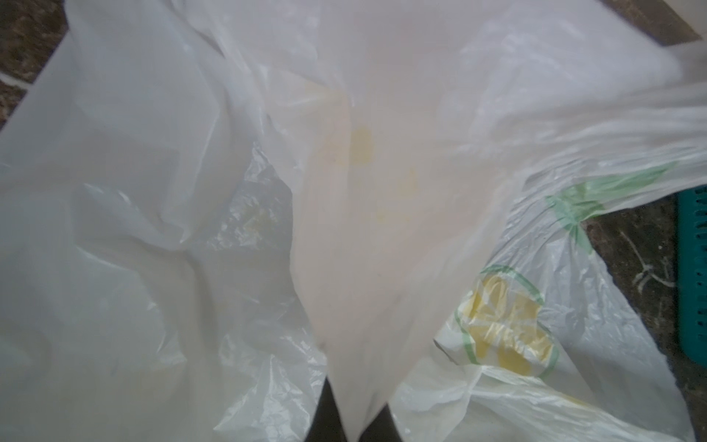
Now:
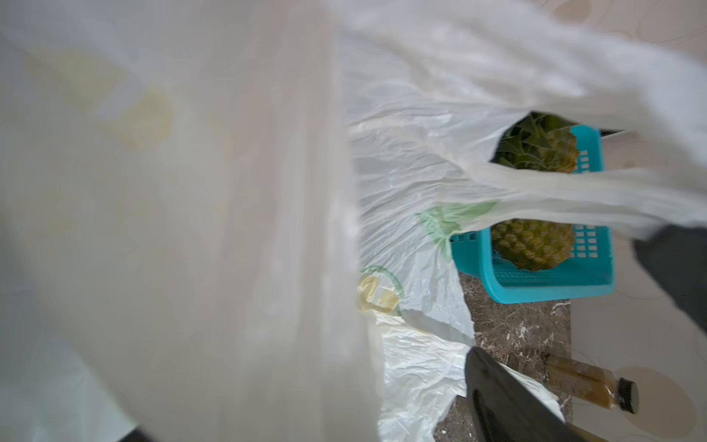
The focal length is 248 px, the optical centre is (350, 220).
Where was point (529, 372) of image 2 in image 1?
out of view
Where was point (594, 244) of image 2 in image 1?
out of view
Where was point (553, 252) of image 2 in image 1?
out of view
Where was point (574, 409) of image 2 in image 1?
out of view
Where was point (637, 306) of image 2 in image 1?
out of view
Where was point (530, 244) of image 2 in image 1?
out of view
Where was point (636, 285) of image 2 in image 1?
out of view
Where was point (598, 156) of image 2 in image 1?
out of view
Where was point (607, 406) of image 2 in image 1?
out of view
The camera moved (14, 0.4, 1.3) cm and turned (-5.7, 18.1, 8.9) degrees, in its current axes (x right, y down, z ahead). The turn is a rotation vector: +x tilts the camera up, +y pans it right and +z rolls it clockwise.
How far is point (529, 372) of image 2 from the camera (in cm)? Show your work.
Match in image 1: out of view, so can't triangulate
Depth by eye ≈ 42.7 cm
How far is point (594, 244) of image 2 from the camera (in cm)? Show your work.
Match in image 1: out of view, so can't triangulate
Depth by eye ≈ 39.8 cm
